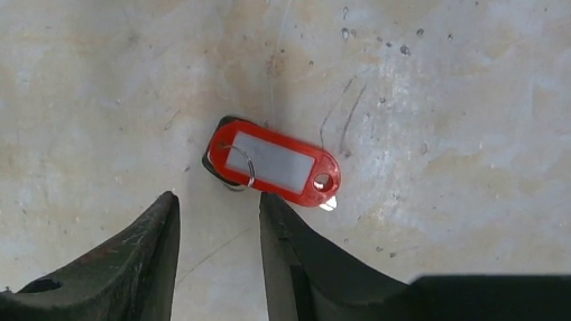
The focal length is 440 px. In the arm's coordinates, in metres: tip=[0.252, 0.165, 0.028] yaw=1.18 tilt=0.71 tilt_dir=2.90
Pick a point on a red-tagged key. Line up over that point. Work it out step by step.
Red-tagged key: at (259, 158)
Going straight down, the gripper lands at: (229, 185)
Gap right in the image ≈ 0.012 m
Gap up in the image ≈ 0.011 m
Image right, in the arm's axes = (cos(yaw), sin(yaw)) = (cos(1.18), sin(1.18)) = (0.381, 0.925)
Image up, in the arm's axes = (-sin(yaw), cos(yaw)) = (-0.925, 0.381)
Move = gap right × image right + gap up × image up = 0.012 × (0.381, 0.925) + 0.011 × (-0.925, 0.381) = (-0.006, 0.015) m
Target = tip + move = (0.252, 0.165) + (-0.006, 0.015) = (0.246, 0.180) m
Length of the move = √((-0.006)² + 0.015²) = 0.016 m
Lined up to begin with (within 0.02 m)? 0.016 < 0.02, so yes
